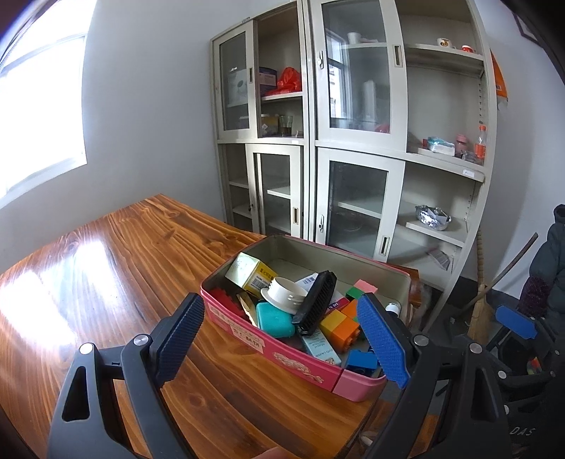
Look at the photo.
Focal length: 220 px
Find the depth of the white round plastic lid located at (285, 290). [centimeters] Reply in plain English. -> Measured from the camera, the white round plastic lid located at (285, 290) is 25.3 centimetres away.
For the log: distance between the glossy brown wooden table located at (116, 268) and the teal rounded plastic case located at (274, 320)? [centimeters] Reply in plain English. -> Between the glossy brown wooden table located at (116, 268) and the teal rounded plastic case located at (274, 320), the distance is 38.9 centimetres.
From where this photo was taken, how far away is the teal rounded plastic case located at (274, 320)? [centimeters] Reply in plain English. -> The teal rounded plastic case located at (274, 320) is at a depth of 23.5 centimetres.
Could you estimate how far the glossy brown wooden table located at (116, 268) is from the camera? [centimeters] Reply in plain English. -> In this image, the depth of the glossy brown wooden table located at (116, 268) is roughly 38.3 centimetres.
